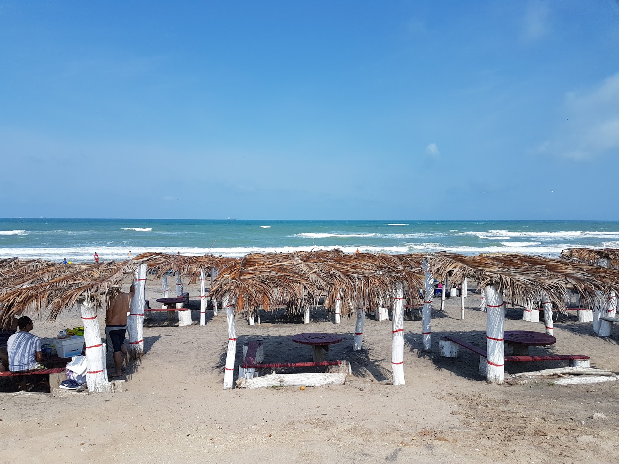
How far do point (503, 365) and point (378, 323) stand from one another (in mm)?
5385

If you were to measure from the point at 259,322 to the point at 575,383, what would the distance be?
796cm

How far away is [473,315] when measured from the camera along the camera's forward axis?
12789mm

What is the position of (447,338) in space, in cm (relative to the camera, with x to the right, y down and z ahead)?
(294, 227, 830)

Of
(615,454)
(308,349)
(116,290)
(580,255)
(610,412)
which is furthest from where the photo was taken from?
(580,255)

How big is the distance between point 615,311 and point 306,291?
9531mm

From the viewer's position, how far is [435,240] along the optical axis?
144 feet

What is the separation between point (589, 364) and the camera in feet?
23.0

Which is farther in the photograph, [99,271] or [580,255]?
[580,255]

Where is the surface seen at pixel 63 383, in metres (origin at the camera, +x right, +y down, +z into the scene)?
(-3.83, 2.36, 6.04)

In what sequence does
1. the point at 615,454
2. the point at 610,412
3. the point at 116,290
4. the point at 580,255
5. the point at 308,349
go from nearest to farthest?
the point at 615,454, the point at 610,412, the point at 116,290, the point at 308,349, the point at 580,255

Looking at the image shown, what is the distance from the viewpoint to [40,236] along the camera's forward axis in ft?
150

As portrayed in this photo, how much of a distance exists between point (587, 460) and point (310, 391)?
144 inches

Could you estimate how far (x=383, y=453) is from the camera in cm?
424

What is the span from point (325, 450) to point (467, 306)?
11.5m

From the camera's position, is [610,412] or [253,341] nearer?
[610,412]

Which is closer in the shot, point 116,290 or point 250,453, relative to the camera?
point 250,453

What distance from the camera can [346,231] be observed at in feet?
200

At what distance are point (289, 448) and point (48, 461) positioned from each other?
2.57 metres

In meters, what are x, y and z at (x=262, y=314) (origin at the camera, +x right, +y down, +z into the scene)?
(-1.57, 2.75, 12.87)

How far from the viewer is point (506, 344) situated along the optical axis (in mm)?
7953

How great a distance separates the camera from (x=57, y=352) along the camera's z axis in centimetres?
705

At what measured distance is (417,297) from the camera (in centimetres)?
678
